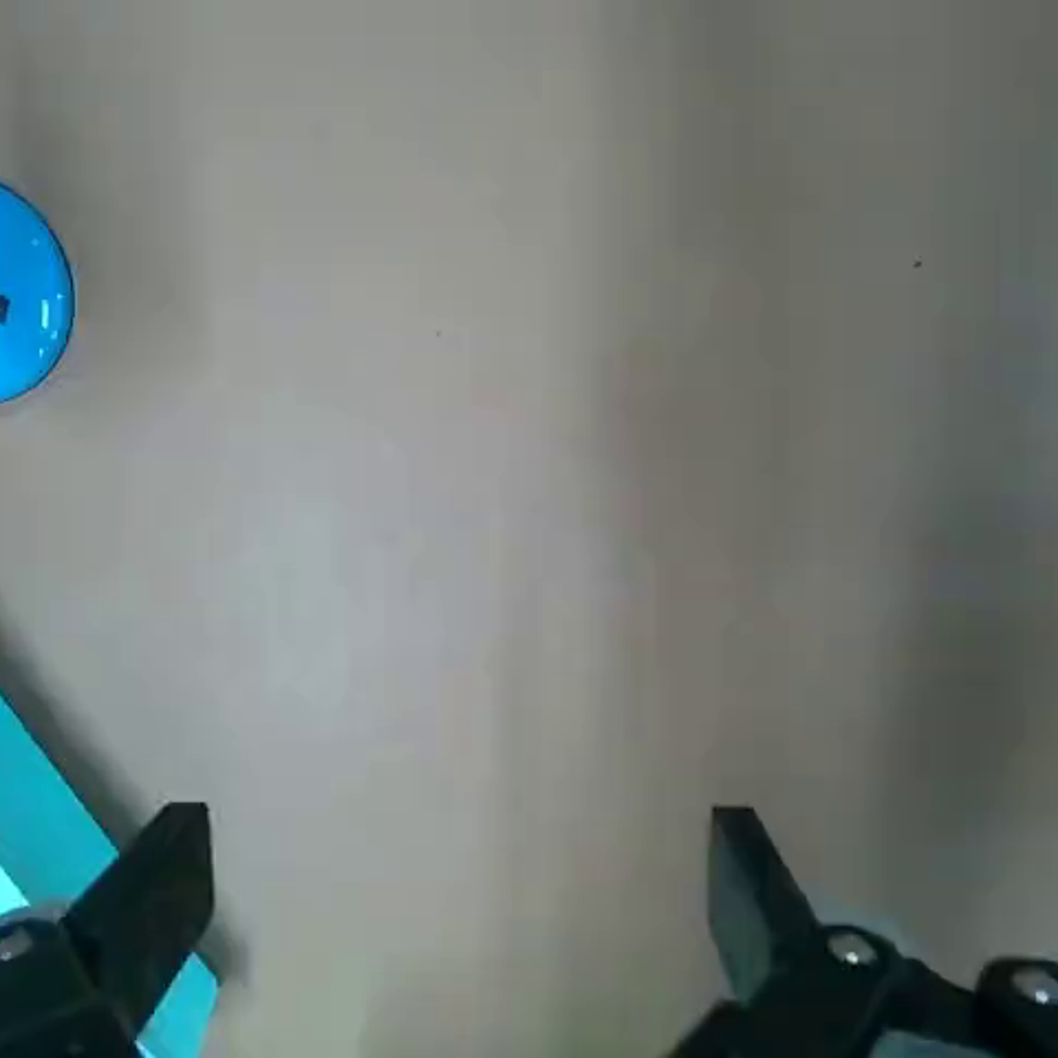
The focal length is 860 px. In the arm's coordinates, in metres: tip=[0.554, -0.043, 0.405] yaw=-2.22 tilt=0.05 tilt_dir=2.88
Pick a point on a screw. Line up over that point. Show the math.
Screw: at (1032, 981)
Where the gripper would land: (495, 509)
Offset right in the image ≈ 0.064 m
Offset up in the image ≈ 0.016 m, after correcting for the viewing angle (in raw pixels, the point is below the landing spot)
Image right, in the arm's axes = (cos(yaw), sin(yaw)) = (cos(-2.22), sin(-2.22)) = (-0.605, -0.797)
Image up, in the arm's axes = (-sin(yaw), cos(yaw)) = (0.797, -0.605)
Move = offset right × image right + offset up × image up = 0.064 × (-0.605, -0.797) + 0.016 × (0.797, -0.605) = (-0.026, -0.061) m
Target = tip + move = (0.554, -0.043) + (-0.026, -0.061) = (0.528, -0.104) m
Length of the move = √((-0.026)² + (-0.061)²) = 0.066 m
Lined up before moving (within 0.02 m)? 0.066 ≥ 0.02, so no
